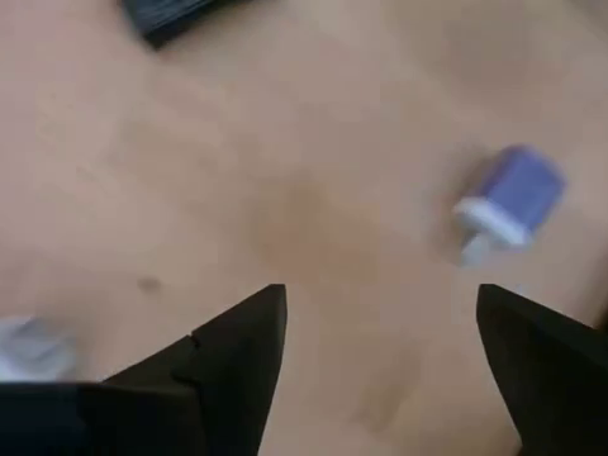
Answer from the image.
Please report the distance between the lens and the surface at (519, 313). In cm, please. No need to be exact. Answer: That's 8 centimetres.
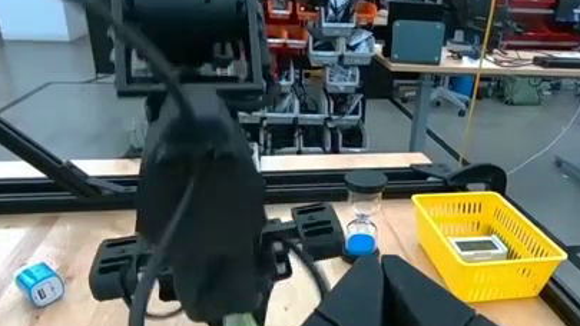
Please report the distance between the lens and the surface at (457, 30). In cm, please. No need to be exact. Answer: That's 289 centimetres.
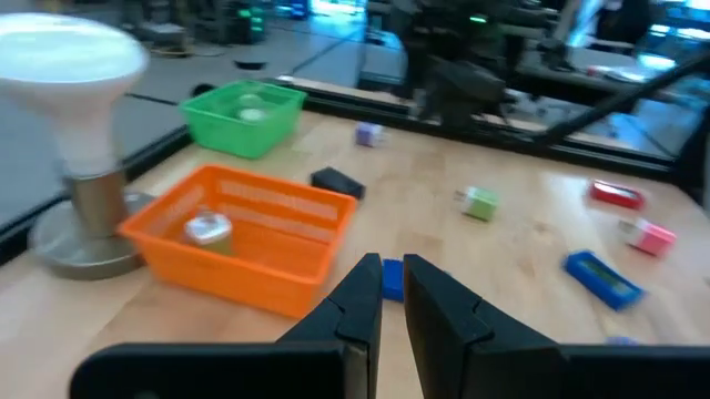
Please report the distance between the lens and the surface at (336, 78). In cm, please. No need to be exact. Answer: That's 318 centimetres.
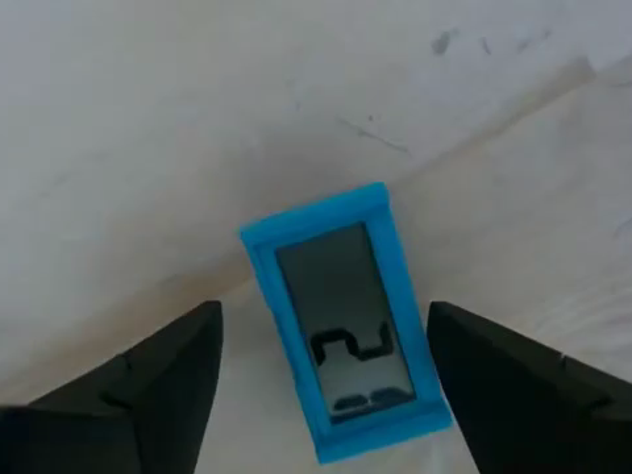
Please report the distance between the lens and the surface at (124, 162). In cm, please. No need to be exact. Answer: That's 11 centimetres.
